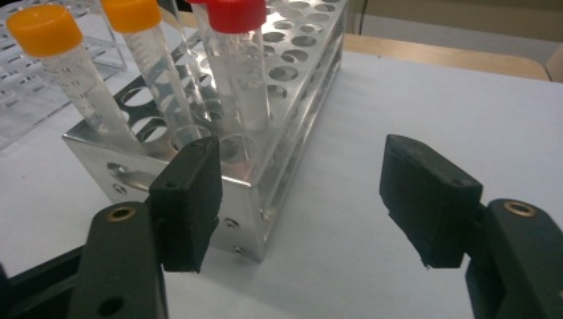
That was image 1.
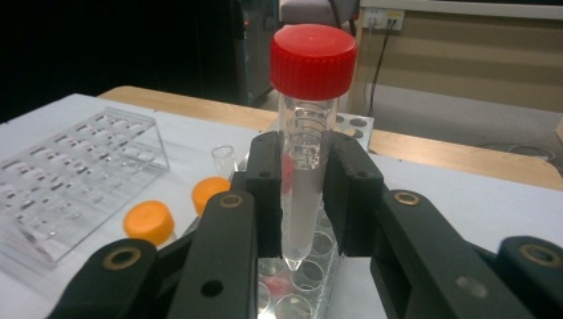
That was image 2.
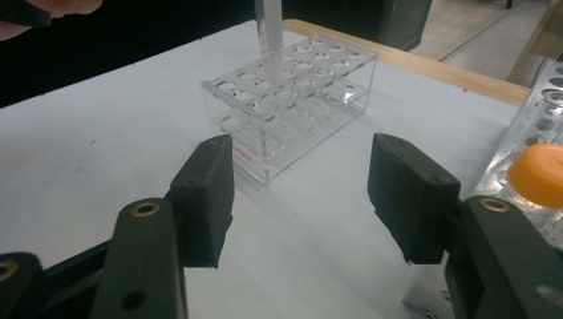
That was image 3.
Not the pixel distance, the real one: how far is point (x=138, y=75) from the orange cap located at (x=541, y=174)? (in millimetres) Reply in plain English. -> It's about 454mm.
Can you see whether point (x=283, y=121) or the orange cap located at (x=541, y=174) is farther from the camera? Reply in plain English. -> Point (x=283, y=121).
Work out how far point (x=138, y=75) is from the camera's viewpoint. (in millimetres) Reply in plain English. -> Approximately 417mm.
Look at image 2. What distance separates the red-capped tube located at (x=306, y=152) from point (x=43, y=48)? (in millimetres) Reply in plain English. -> Around 1179mm.
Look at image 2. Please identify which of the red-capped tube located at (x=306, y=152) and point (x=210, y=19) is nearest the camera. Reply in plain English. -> Should be the red-capped tube located at (x=306, y=152).
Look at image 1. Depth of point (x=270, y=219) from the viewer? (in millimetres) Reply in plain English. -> Maybe 176mm.
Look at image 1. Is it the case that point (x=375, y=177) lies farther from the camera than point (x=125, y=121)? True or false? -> True
